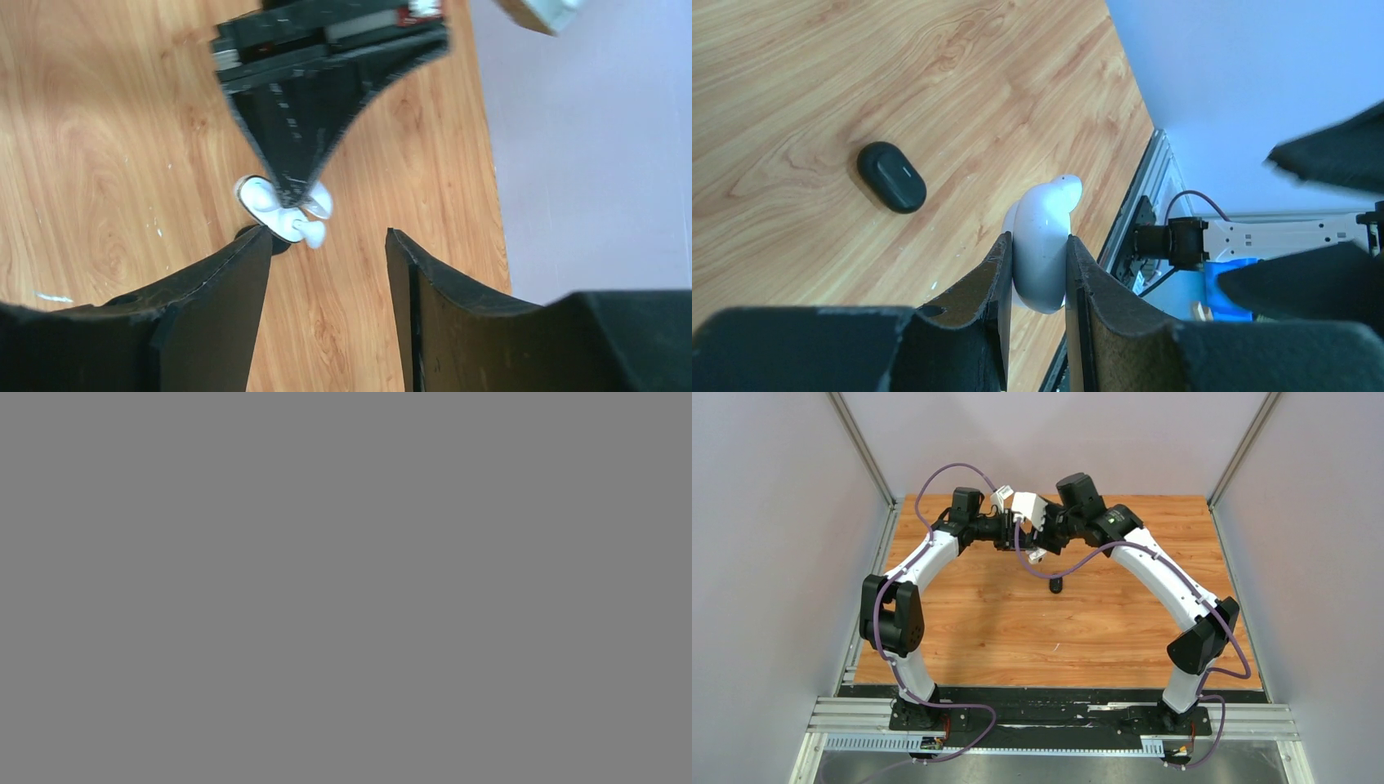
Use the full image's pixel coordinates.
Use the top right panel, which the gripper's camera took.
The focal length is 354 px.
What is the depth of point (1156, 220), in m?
0.763
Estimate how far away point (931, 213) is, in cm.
34.0
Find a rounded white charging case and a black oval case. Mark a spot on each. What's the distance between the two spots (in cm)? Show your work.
Rounded white charging case: at (1043, 216), depth: about 13.5 cm
Black oval case: at (892, 176), depth: about 28.8 cm
Gap across the image: about 12.7 cm
Depth gap = 28.8 - 13.5 = 15.3 cm
Total distance = sqrt(gap across the image^2 + depth gap^2) = sqrt(12.7^2 + 15.3^2) = 19.9 cm
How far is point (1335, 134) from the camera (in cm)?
10.5
